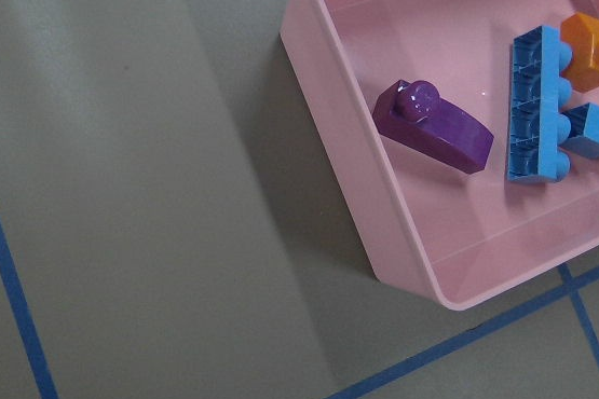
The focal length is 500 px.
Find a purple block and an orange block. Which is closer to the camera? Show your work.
Purple block: at (411, 115), depth ≈ 36.1 cm
Orange block: at (586, 32), depth ≈ 42.3 cm
Comparison: 36.1 < 42.3
Answer: purple block
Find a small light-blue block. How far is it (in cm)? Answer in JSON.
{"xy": [590, 138], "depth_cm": 40.7}
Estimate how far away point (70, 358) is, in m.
0.338
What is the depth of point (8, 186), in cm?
34.7
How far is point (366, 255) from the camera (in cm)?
38.9
